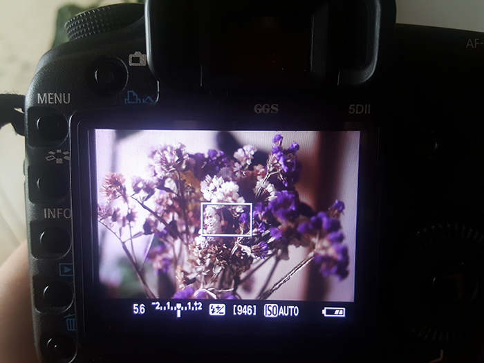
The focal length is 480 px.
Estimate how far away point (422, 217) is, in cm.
11.4
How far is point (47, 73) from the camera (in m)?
0.111
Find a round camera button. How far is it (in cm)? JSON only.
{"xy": [110, 77], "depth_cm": 11.1}
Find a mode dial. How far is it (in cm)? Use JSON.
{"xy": [104, 19], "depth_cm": 11.5}
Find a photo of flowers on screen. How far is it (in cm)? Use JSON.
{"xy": [226, 215], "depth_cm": 11.1}
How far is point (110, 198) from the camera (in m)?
0.111
